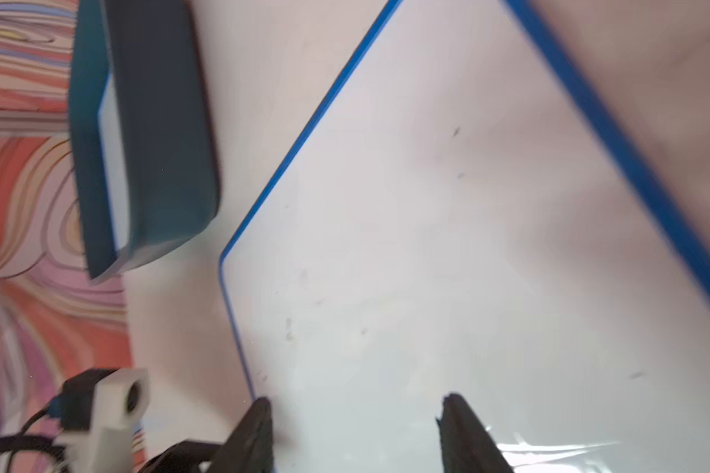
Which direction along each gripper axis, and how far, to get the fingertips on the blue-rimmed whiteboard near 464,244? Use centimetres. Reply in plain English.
4.0 cm to the right, 0.4 cm up and 6.8 cm forward, gripper frame.

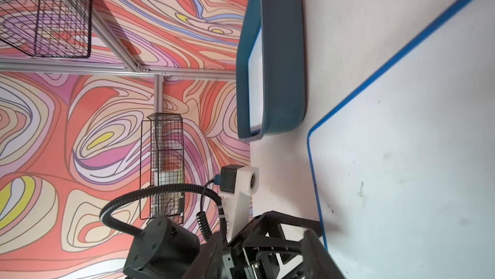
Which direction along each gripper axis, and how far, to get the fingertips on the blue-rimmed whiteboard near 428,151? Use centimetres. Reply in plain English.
10.8 cm to the right, 2.0 cm up and 4.7 cm forward, gripper frame.

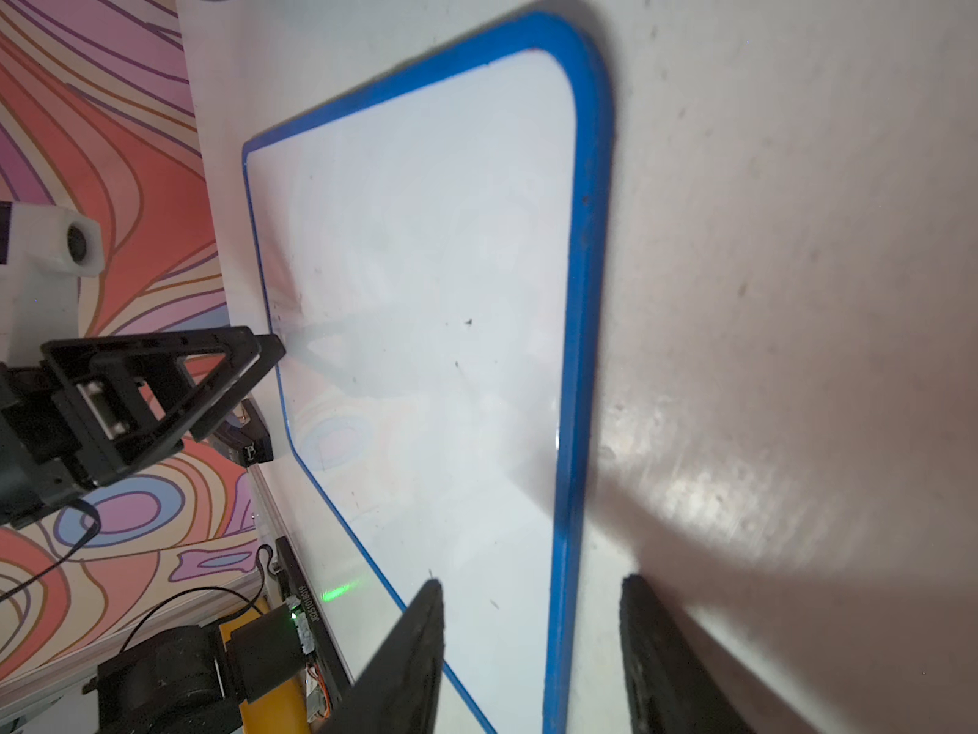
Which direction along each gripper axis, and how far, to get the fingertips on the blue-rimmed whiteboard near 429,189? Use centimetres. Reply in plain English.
3.3 cm to the left, 7.7 cm up and 6.5 cm forward, gripper frame.

